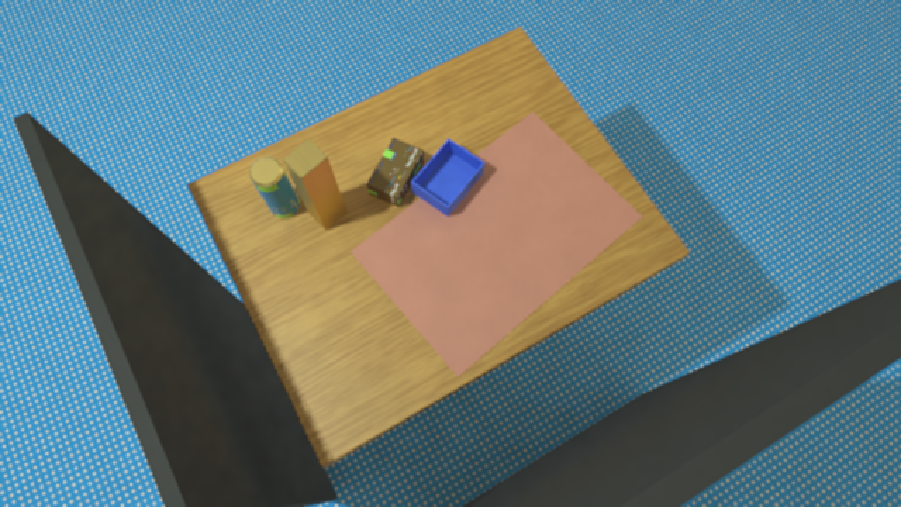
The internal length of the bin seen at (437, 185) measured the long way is 10 centimeters.
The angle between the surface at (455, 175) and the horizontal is 0°.
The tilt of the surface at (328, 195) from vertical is 0°.
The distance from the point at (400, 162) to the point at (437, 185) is 8 centimeters.
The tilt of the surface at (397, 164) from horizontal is 0°.
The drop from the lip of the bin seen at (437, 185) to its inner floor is 4 centimeters.
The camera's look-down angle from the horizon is 70°.
